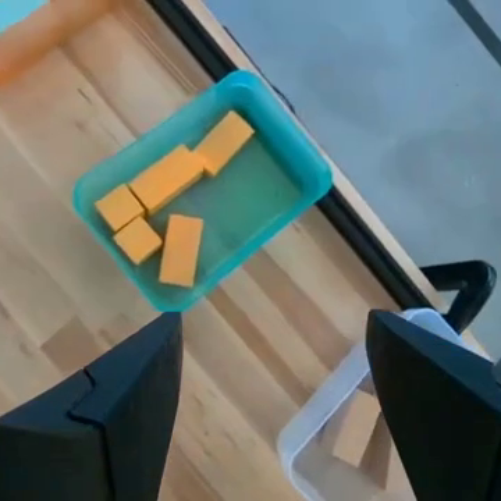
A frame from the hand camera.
the orange bar block at <159, 185> lateral offset relative to the gripper = Left 7.8 centimetres.
fingertip distance (the teal bin at <248, 201>) = 33.1 centimetres.
approach-axis distance from the gripper tips to the orange bar block at <159, 185> = 28.7 centimetres.
